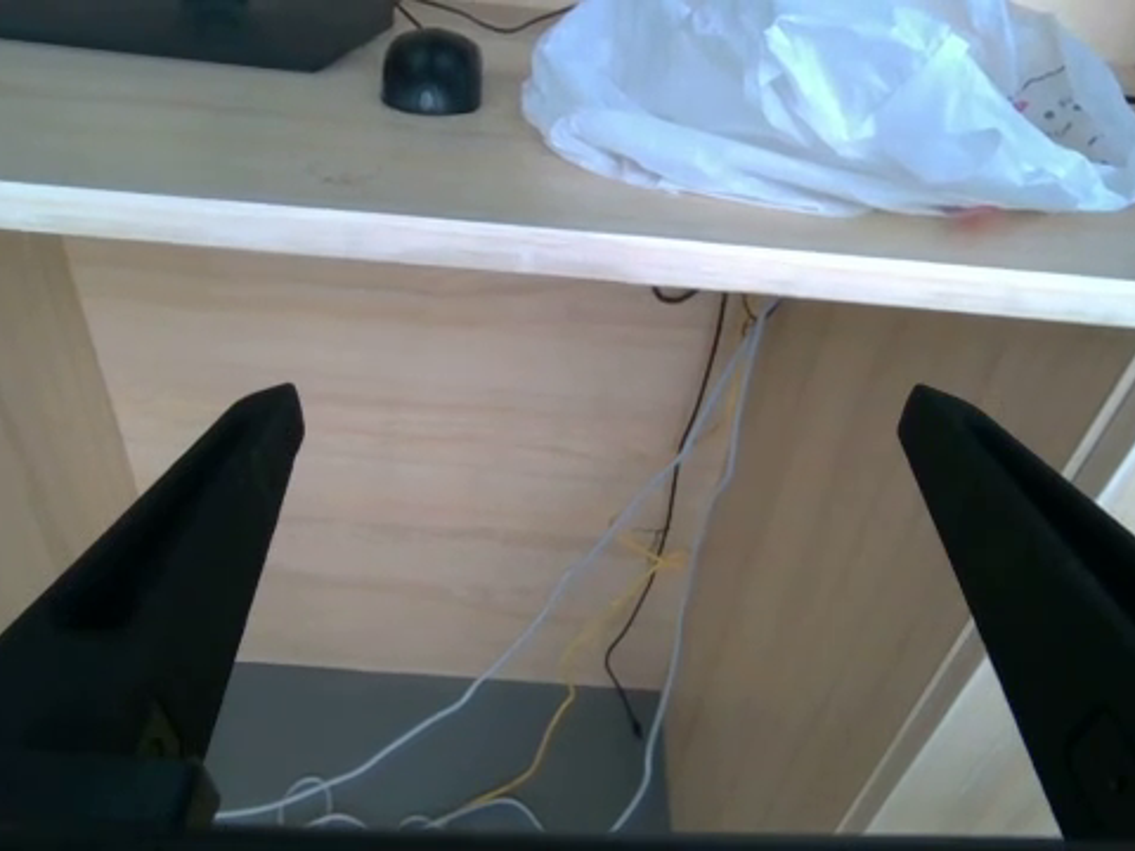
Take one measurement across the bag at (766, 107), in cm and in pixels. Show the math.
Real span ≈ 27.7 cm
Edge pixels: (523, 107), (1129, 107)
Span in pixels = 1129 - 523 = 606 px
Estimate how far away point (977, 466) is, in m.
0.108
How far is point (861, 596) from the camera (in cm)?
54.1
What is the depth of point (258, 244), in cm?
27.9
